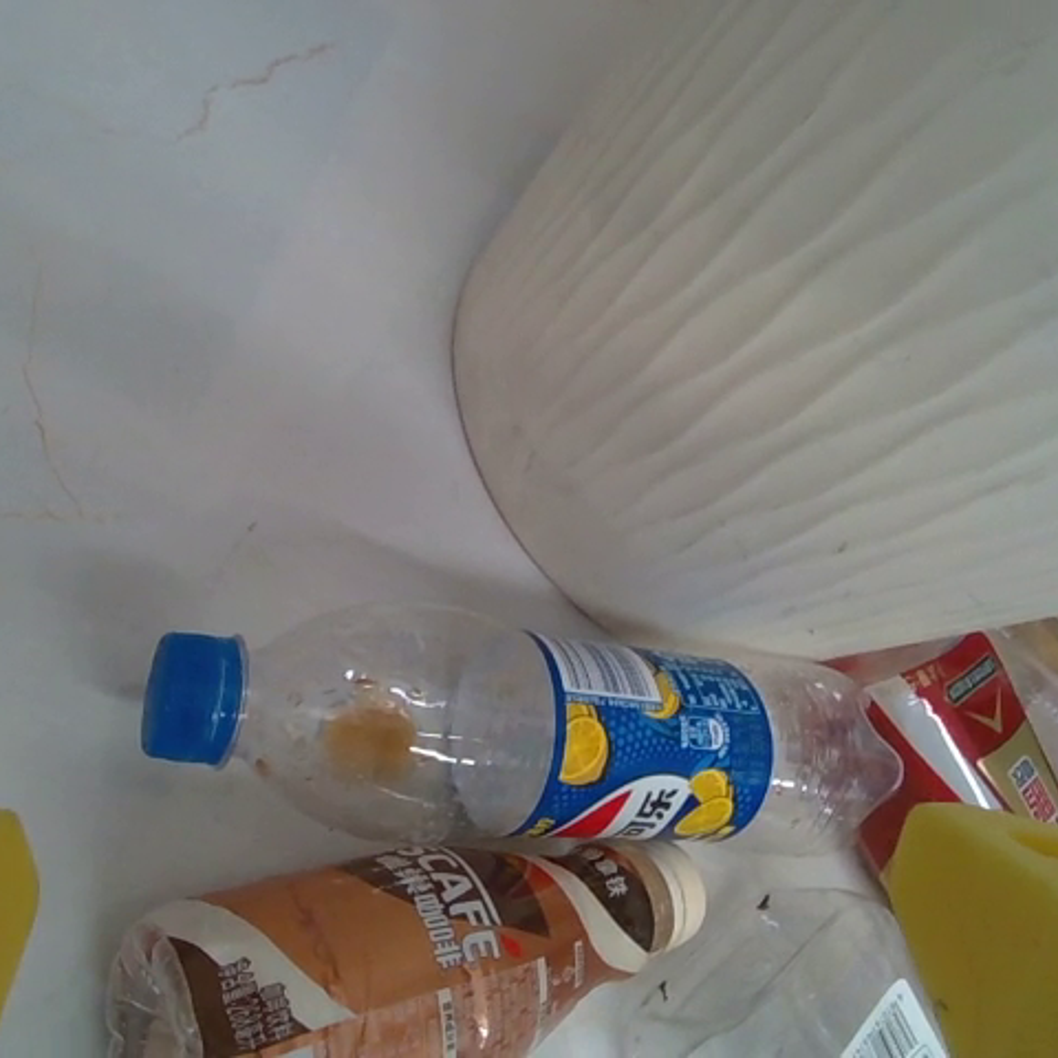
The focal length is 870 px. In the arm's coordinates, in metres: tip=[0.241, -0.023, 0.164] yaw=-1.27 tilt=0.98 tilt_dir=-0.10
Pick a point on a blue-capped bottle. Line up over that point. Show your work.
Blue-capped bottle: at (514, 739)
Going straight down, the gripper lands at: (201, 886)
Gap right in the picture ≈ 0.070 m
Gap up in the picture ≈ 0.034 m
Picture right, in the arm's axes = (cos(yaw), sin(yaw)) = (cos(-1.27), sin(-1.27)) = (0.296, -0.955)
Picture up, in the arm's axes = (-sin(yaw), cos(yaw)) = (0.955, 0.296)
Move = gap right · picture right + gap up · picture up = 0.070 · (0.296, -0.955) + 0.034 · (0.955, 0.296) = (0.053, -0.057) m
New position = tip + move = (0.241, -0.023) + (0.053, -0.057) = (0.294, -0.080) m
Distance to move = √(0.053² + (-0.057)²) = 0.078 m
Lined up before the move (within 0.02 m)? 0.078 ≥ 0.02, so no
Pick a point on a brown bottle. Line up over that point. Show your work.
Brown bottle: at (404, 953)
Going straight down, the gripper lands at: (201, 886)
Gap right in the picture ≈ 0.041 m
Gap up in the picture ≈ -0.014 m
Picture right, in the arm's axes = (cos(yaw), sin(yaw)) = (cos(-1.27), sin(-1.27)) = (0.296, -0.955)
Picture up, in the arm's axes = (-sin(yaw), cos(yaw)) = (0.955, 0.296)
Move = gap right · picture right + gap up · picture up = 0.041 · (0.296, -0.955) + (-0.014) · (0.955, 0.296) = (-0.001, -0.043) m
New position = tip + move = (0.241, -0.023) + (-0.001, -0.043) = (0.240, -0.066) m
Distance to move = √((-0.001)² + (-0.043)²) = 0.043 m
Lined up before the move (within 0.02 m)? 0.043 ≥ 0.02, so no
